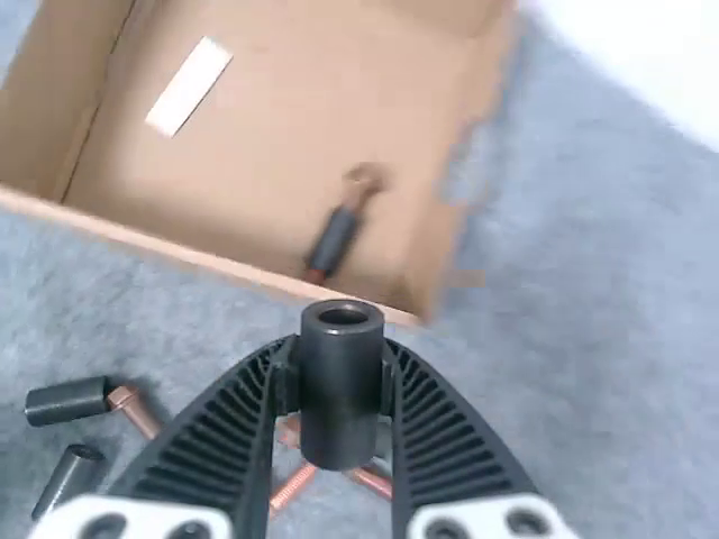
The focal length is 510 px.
the black sleeve at (339, 372) depth ... 113 millimeters
camera-to-point (498, 121) distance ... 299 millimeters
the cardboard box at (282, 135) observed depth ... 274 millimeters
camera-to-point (570, 29) distance ... 312 millimeters
camera depth of point (627, 361) ... 300 millimeters
